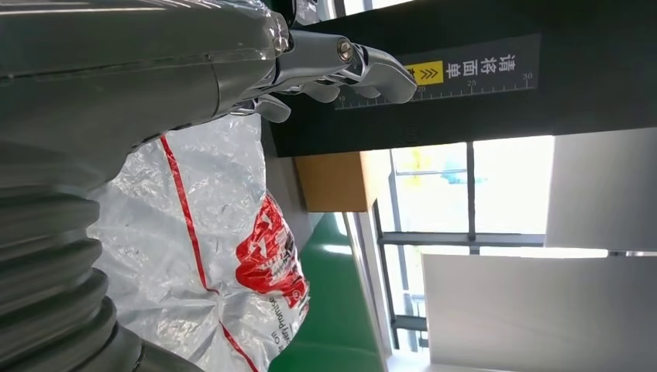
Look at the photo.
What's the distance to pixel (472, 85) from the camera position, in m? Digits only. 0.319
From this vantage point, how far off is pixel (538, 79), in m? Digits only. 0.300
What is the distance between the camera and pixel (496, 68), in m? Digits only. 0.307
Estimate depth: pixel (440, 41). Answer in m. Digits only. 0.311
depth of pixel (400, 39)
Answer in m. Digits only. 0.320
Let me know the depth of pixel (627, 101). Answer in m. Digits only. 0.287
